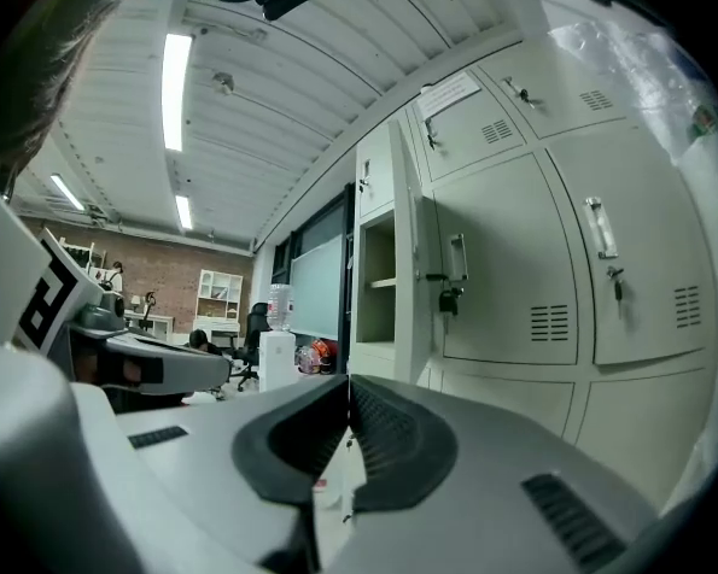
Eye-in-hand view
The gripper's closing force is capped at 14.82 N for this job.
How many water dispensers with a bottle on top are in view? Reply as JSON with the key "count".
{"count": 1}
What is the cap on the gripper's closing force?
14.82 N
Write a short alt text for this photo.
Gripper facing metal lockers in an office
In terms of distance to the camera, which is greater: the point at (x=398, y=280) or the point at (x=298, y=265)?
the point at (x=298, y=265)
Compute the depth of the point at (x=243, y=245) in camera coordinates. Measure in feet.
13.2ft
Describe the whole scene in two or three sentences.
A wide-angle view looks past a gripper with dark, textured fingers in an indoor workspace. Pale metal lockers with handles and locks stand on the right, while a water dispenser, a black office chair and white shelves are further back on the left. The far wall is brick, and long lights hang from a white ribbed ceiling.
